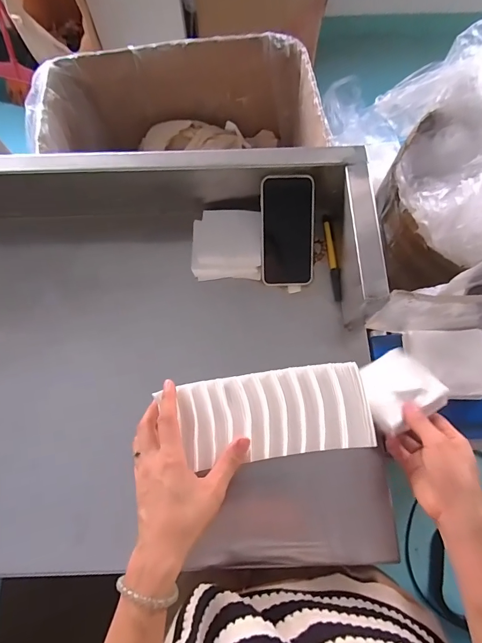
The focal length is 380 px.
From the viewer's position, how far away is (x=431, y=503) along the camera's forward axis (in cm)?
38.9

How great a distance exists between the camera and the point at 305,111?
0.85 m

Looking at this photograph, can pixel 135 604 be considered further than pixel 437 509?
No

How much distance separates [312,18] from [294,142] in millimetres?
770

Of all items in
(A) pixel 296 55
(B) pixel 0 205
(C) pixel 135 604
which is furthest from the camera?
(A) pixel 296 55

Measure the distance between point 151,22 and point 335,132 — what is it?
2.724 ft

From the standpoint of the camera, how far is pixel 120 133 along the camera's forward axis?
98.2 centimetres

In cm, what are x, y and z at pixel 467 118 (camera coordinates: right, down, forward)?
(54.1, -48.4, 89.9)

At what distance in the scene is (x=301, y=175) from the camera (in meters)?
0.52

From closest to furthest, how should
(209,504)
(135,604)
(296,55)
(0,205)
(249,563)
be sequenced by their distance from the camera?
(135,604)
(209,504)
(249,563)
(0,205)
(296,55)

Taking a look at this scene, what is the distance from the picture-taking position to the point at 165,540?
0.33m

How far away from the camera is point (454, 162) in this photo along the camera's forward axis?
977 millimetres

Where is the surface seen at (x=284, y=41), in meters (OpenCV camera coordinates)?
(0.099, -0.634, 0.852)

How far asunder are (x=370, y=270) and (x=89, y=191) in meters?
0.43

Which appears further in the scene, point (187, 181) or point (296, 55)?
point (296, 55)

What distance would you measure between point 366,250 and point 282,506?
0.37 meters

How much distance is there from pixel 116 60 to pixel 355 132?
1.09 m

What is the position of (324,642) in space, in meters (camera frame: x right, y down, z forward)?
(0.067, 0.258, 0.303)

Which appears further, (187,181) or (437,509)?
(187,181)

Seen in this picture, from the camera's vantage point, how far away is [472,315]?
1.543ft

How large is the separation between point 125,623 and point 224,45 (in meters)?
1.02

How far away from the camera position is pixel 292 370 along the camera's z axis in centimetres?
43.2

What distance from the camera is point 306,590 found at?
396 millimetres
